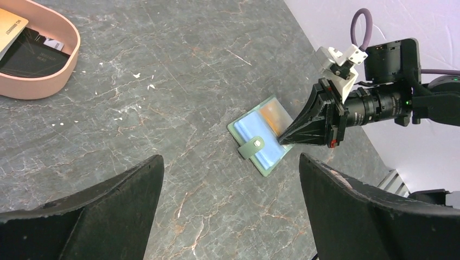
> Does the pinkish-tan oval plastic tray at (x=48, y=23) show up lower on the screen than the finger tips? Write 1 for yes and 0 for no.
0
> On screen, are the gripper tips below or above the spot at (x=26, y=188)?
above
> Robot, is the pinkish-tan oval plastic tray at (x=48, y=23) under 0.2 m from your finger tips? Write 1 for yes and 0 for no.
0
